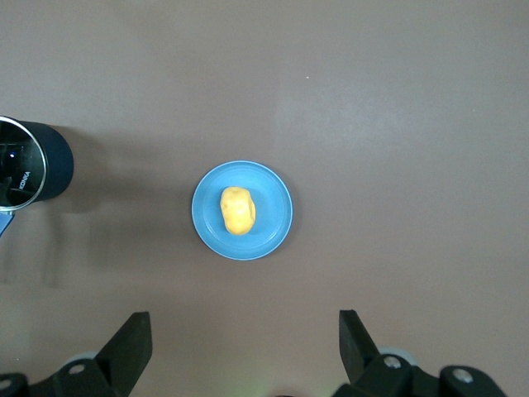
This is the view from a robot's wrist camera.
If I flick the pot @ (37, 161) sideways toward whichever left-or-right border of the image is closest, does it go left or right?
Left.

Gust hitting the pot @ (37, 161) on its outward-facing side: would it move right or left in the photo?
Right.

